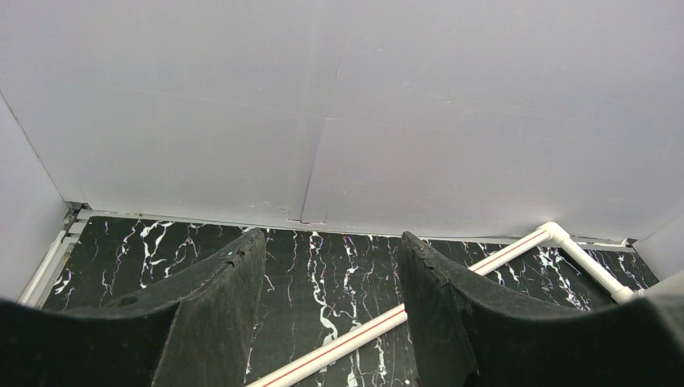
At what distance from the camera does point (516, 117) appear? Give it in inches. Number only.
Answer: 20.1
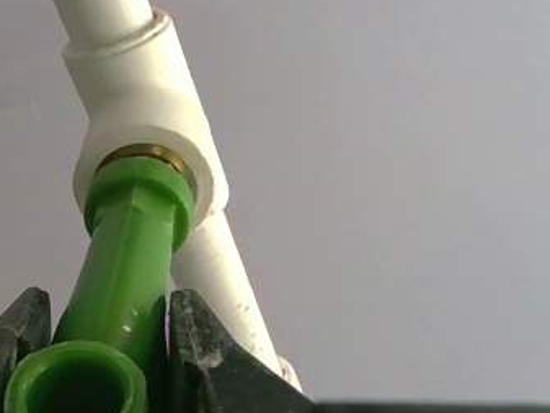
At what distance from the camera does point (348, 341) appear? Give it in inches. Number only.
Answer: 26.2
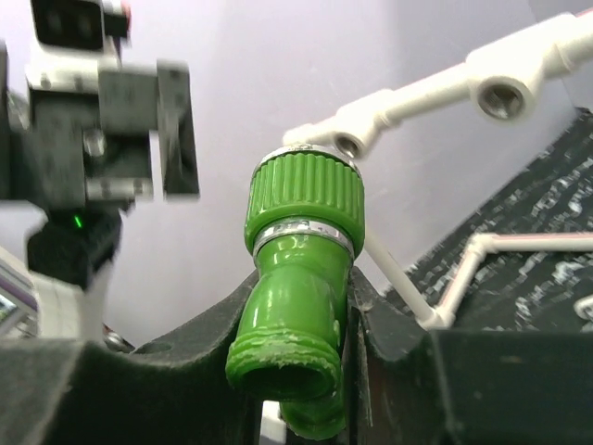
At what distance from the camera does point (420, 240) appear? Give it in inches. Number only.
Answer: 33.7
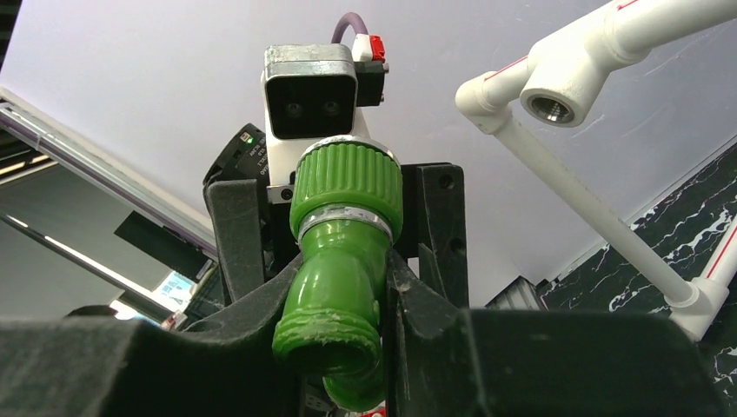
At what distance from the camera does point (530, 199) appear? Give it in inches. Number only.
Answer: 25.8
